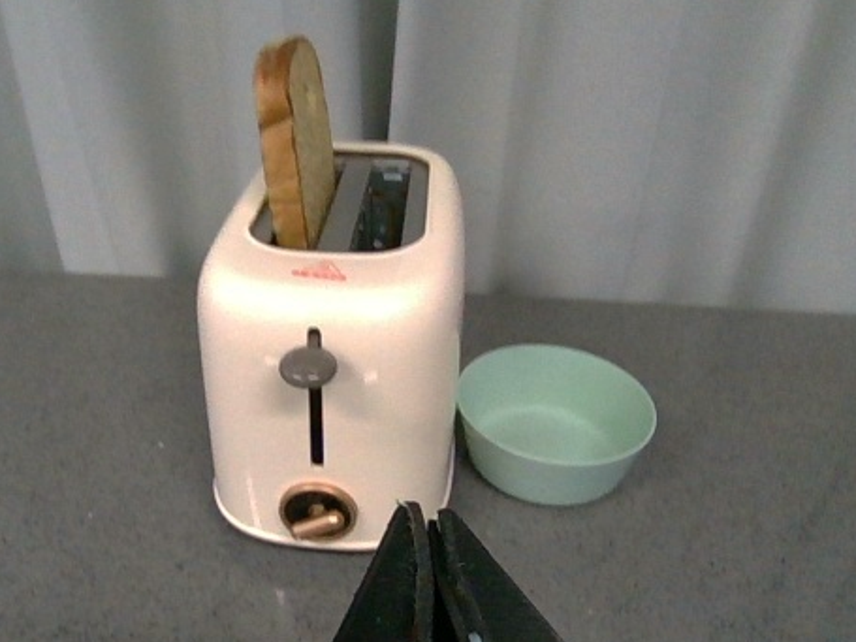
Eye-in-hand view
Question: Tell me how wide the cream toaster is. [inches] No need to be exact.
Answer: 5

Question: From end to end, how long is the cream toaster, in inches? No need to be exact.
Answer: 7

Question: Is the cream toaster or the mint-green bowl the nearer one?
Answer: cream toaster

